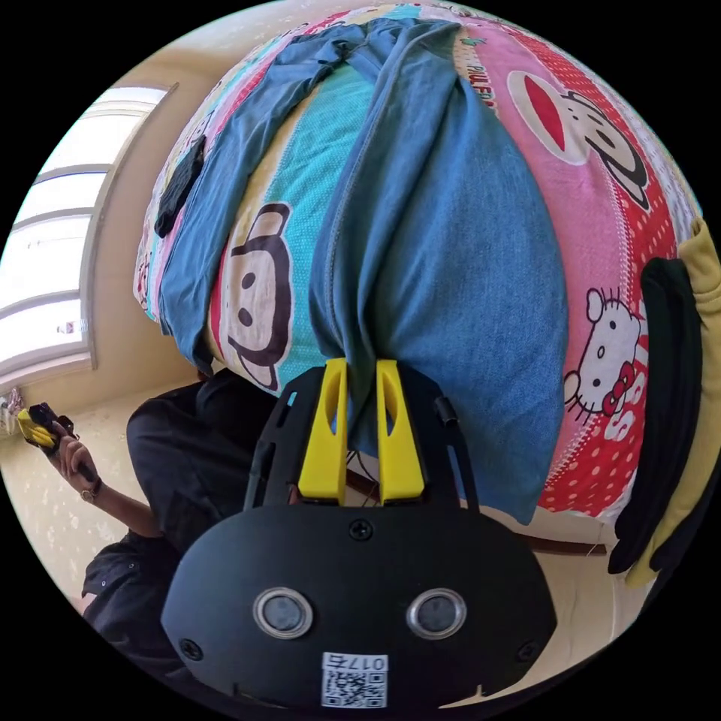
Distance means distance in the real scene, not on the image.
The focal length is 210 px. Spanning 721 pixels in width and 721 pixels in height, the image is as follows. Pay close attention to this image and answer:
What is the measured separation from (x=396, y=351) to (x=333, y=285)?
0.195 feet

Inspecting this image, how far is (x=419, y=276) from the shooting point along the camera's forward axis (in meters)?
0.120

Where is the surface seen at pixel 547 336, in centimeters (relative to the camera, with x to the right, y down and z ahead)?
(10.8, -1.9, 9.2)

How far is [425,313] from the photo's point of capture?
0.122 m

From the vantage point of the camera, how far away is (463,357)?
118 millimetres

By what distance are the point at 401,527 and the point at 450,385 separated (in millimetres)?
98

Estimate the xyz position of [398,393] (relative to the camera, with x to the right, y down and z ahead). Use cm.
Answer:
(1.7, 1.1, 9.5)

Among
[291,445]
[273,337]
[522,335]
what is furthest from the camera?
[273,337]

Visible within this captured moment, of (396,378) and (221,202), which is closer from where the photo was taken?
(396,378)

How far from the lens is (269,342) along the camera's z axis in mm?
186

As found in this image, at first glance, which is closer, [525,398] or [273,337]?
[525,398]

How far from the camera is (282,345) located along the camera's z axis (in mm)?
180

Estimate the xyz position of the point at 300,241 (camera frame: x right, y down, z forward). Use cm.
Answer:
(-5.2, -10.9, 15.7)

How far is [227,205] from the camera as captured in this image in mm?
184

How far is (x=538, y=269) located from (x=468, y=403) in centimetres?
9.3

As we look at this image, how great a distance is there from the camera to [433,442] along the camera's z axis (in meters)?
0.073

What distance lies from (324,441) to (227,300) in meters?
0.215

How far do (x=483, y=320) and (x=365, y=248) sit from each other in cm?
8.8

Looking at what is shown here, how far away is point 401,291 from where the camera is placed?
0.127 metres

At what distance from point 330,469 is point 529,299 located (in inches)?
5.22

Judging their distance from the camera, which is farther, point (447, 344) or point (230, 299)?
point (230, 299)

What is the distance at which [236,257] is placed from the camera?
19.2 centimetres

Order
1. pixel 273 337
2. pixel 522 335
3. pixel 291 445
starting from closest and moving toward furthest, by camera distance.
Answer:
pixel 291 445
pixel 522 335
pixel 273 337
